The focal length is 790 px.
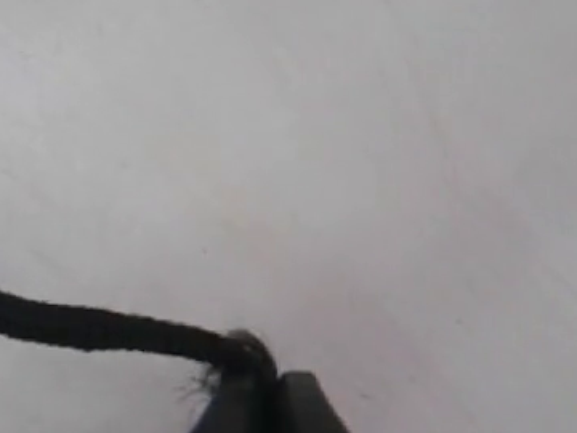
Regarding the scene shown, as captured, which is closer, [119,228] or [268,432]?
[268,432]

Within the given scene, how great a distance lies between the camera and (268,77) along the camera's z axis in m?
0.200

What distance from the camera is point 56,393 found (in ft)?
0.593

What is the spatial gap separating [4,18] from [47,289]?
0.064 metres

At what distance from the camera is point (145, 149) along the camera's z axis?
19.1 cm

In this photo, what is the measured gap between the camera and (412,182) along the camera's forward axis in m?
0.209

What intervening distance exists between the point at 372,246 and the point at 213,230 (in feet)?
0.137

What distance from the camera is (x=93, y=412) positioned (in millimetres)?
183

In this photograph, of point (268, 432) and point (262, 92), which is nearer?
point (268, 432)

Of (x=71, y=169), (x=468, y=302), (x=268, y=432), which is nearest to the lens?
(x=268, y=432)

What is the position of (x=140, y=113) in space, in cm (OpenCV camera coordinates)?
(-3.6, -2.5, 19.1)

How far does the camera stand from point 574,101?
224mm

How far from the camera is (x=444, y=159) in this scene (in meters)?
0.212

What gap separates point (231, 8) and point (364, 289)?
79 millimetres

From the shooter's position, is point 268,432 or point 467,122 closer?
point 268,432

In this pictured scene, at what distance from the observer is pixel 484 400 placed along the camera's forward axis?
8.29 inches

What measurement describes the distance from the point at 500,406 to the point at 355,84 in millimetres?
93

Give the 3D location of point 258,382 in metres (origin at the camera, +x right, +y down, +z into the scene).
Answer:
(-0.004, 0.024, 0.112)

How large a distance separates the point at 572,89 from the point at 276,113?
85mm

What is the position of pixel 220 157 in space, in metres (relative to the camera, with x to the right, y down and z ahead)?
(-0.017, -0.015, 0.196)

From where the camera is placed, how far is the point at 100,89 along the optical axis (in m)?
0.189

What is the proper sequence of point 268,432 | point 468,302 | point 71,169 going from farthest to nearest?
point 468,302
point 71,169
point 268,432

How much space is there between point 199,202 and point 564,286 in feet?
0.336
